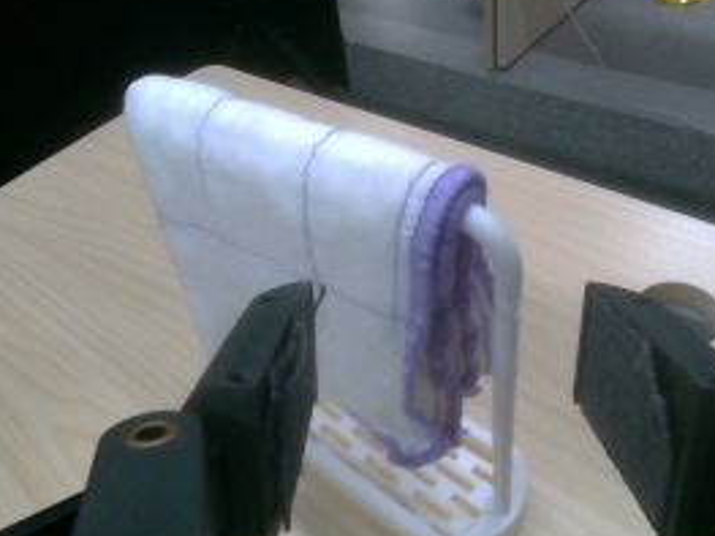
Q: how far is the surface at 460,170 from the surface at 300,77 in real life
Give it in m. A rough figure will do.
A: 1.52 metres
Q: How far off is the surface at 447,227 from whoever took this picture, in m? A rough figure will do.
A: 0.15 metres
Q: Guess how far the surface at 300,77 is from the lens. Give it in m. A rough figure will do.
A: 1.58 metres
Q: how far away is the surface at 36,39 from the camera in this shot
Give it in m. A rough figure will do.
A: 1.13 metres
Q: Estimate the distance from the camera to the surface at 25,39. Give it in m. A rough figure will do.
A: 1.11 metres
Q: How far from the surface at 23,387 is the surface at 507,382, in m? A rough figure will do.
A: 0.34 metres
